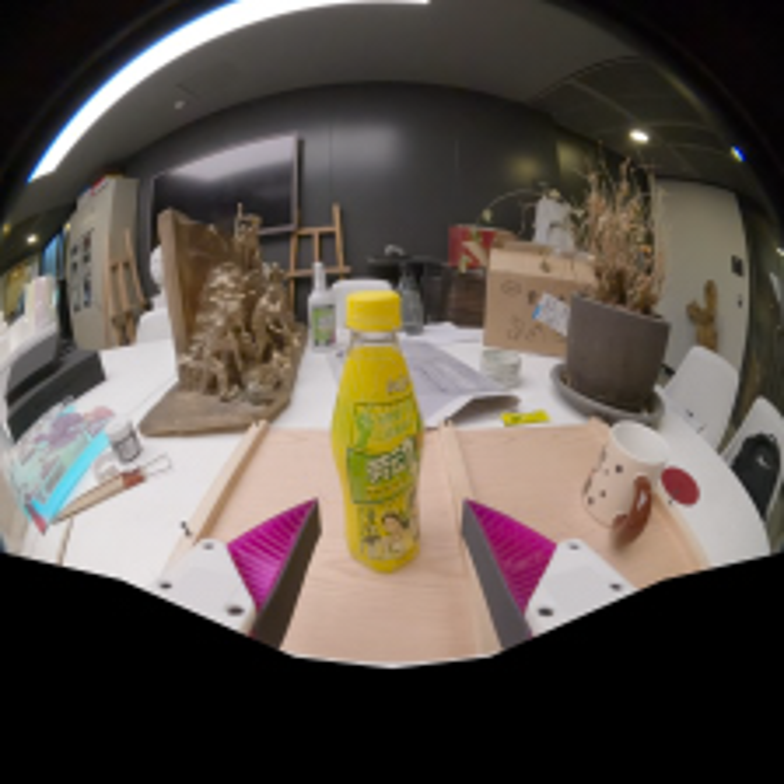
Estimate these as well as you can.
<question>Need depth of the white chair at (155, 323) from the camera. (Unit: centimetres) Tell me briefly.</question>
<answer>Somewhere near 135.6 cm.</answer>
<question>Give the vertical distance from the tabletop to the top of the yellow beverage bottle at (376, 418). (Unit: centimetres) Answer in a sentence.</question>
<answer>Its top is 22.3 cm up.</answer>
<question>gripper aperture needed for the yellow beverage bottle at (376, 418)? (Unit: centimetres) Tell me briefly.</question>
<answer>5.5 cm wide.</answer>
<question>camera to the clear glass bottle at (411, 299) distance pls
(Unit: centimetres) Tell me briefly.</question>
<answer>Depth: 87.6 cm.</answer>
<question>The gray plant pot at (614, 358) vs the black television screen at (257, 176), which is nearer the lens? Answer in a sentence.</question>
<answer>I'd say the gray plant pot.</answer>
